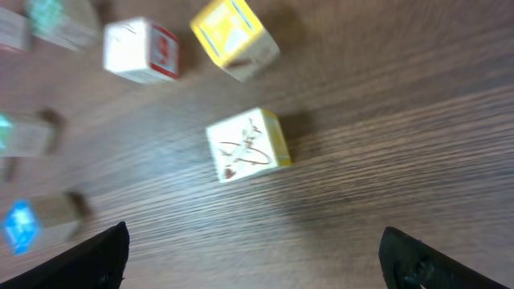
Q: in the gripper's frame, how should the end effector translate to align with the yellow cube located at (239, 45)?
0.008 meters left / 0.062 meters up.
depth from camera for the yellow cube located at (239, 45)
About 0.129 meters.
Measure how far the white cube located at (65, 18) is from the gripper's fingertips.
About 0.202 meters.
